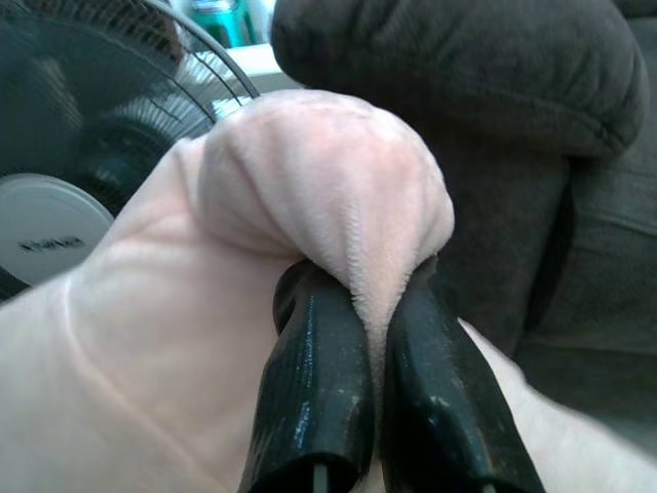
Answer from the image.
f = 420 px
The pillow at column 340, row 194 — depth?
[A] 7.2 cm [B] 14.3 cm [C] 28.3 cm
A
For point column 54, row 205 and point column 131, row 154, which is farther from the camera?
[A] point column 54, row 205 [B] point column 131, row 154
B
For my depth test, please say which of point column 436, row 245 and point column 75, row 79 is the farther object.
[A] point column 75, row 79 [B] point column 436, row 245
A
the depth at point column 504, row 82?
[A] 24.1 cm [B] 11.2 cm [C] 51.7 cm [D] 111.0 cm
A
